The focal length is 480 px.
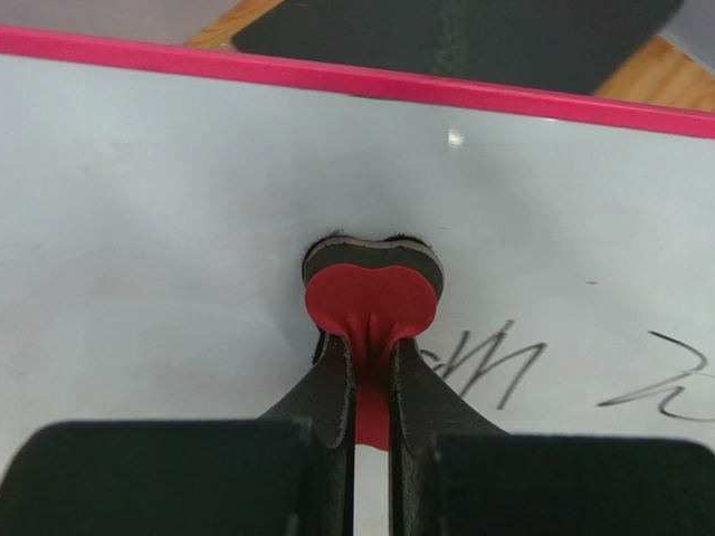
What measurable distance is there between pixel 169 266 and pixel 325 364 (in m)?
0.06

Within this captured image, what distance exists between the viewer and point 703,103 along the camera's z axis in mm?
356

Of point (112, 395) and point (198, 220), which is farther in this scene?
point (112, 395)

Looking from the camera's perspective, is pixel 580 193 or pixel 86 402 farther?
pixel 86 402

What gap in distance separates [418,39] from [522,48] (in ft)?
0.26

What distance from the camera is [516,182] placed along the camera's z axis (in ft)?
0.39

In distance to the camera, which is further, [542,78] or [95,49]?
[542,78]

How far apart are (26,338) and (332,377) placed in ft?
0.35

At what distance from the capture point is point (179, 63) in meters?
0.11

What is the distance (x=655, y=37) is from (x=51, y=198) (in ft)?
1.39

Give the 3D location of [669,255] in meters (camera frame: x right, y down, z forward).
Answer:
(0.086, -0.004, 0.128)

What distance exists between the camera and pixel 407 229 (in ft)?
0.42

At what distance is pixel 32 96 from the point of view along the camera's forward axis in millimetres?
117

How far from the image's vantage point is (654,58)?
14.20 inches

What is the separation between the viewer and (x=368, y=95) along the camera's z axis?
4.45 inches

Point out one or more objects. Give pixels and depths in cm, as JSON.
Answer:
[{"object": "red eraser", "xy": [372, 293], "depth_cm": 12.0}]

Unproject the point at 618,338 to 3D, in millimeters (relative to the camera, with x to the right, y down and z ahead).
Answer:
(81, 22, 145)

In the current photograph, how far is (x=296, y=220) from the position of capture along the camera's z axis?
13.1 centimetres
